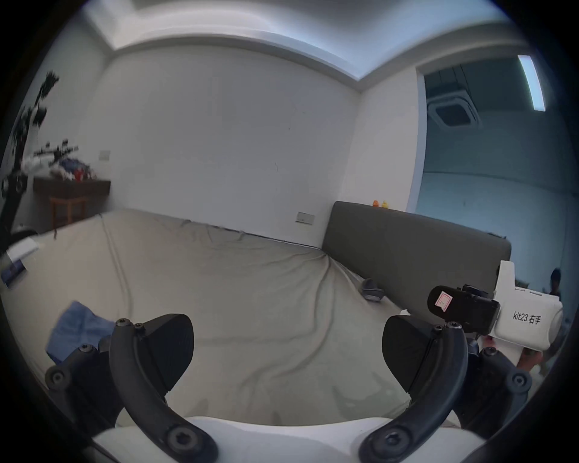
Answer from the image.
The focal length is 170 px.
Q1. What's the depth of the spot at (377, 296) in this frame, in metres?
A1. Estimated at 0.759 m.

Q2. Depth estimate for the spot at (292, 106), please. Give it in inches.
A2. Roughly 52.3 in from the viewpoint.

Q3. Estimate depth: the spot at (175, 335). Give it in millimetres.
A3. Somewhere near 63 mm.

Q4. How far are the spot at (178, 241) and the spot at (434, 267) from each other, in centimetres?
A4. That's roughly 135.0 cm.

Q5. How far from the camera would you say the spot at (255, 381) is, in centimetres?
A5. The camera is 27.1 cm from the spot at (255, 381).

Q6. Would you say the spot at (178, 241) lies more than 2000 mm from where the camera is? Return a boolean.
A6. False

